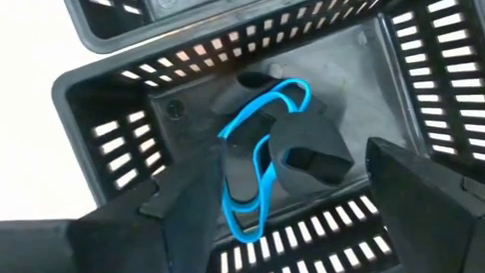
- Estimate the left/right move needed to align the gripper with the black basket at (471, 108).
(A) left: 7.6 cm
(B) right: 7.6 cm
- B
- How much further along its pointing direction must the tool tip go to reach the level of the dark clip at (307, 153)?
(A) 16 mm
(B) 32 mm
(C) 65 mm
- B
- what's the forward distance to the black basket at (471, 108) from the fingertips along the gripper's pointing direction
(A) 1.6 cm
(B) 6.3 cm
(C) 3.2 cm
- C
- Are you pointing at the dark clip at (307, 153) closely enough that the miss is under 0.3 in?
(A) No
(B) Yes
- A
